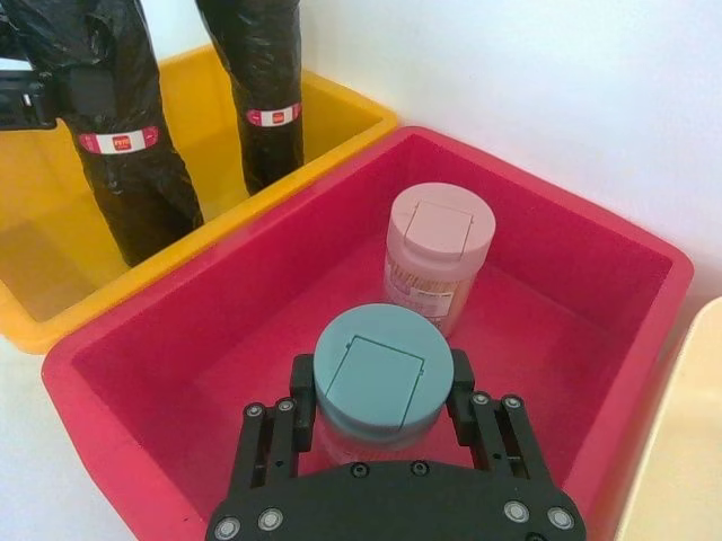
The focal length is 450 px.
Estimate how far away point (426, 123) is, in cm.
29.2
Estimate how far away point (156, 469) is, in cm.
14.0
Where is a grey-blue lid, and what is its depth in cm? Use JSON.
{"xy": [379, 371], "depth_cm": 15.1}
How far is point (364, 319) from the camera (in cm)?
16.2
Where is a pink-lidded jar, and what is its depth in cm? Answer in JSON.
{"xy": [440, 242], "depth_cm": 19.8}
